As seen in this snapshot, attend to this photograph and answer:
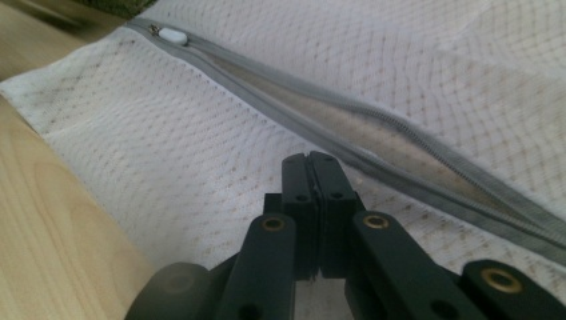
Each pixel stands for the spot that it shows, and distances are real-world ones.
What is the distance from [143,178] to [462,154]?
126mm

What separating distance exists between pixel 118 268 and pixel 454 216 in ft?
0.425

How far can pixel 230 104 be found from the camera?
0.506 feet

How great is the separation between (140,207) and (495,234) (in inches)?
4.97

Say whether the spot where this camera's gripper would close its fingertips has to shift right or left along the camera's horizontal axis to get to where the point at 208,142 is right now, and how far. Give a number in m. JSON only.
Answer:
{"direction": "left", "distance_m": 0.043}

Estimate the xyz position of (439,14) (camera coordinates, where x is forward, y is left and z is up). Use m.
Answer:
(0.165, -0.090, 0.084)

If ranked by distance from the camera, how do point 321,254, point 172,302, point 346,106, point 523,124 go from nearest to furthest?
1. point 172,302
2. point 321,254
3. point 523,124
4. point 346,106

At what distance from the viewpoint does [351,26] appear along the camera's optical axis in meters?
0.168

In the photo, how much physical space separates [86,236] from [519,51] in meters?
0.215

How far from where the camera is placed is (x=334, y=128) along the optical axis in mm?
130

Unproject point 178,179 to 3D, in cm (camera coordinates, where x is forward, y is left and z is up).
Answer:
(12.2, 4.4, -0.8)

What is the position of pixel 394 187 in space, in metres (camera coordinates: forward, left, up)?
(0.106, -0.041, -0.010)

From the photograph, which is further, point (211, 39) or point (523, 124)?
point (211, 39)

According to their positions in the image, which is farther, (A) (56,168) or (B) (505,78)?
(A) (56,168)

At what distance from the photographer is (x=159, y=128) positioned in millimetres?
149

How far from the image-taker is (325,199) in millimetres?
78

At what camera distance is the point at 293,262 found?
0.187ft

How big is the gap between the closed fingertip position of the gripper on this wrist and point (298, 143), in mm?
21

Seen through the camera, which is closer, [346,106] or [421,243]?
[421,243]

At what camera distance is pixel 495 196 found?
95mm

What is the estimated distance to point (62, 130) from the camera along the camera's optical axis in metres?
0.164

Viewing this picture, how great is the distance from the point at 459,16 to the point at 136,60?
7.67 inches

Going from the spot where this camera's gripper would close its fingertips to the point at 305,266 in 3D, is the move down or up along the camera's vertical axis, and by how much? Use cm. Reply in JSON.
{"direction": "down", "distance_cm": 2.3}

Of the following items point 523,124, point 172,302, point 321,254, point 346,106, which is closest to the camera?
point 172,302

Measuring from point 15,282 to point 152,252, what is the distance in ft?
0.249

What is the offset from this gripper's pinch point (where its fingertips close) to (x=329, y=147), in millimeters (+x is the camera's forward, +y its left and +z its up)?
(11, -11, 12)

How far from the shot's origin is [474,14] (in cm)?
16.1
